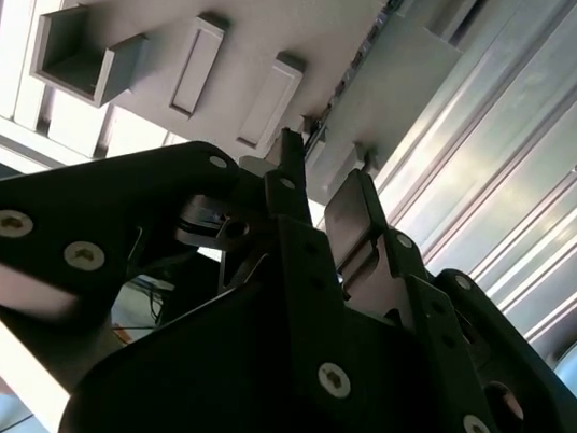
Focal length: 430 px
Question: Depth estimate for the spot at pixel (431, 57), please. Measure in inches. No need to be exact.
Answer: About 9 inches

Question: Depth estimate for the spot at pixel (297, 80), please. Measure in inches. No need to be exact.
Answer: About 9 inches

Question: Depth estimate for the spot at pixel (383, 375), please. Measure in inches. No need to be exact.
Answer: About 3 inches

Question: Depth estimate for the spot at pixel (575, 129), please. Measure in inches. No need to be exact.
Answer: About 10 inches

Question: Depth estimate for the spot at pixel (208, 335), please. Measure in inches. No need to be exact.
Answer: About 3 inches

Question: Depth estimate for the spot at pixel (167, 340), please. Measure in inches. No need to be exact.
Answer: About 3 inches

